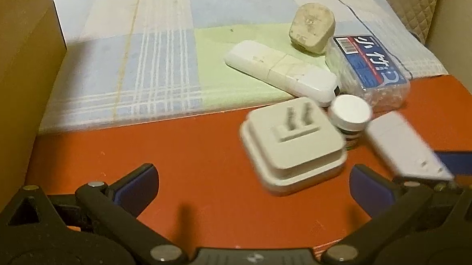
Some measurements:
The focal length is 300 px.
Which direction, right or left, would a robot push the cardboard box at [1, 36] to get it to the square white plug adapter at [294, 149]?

Right

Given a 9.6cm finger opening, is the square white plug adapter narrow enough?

Yes

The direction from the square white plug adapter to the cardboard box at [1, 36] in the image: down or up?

Up

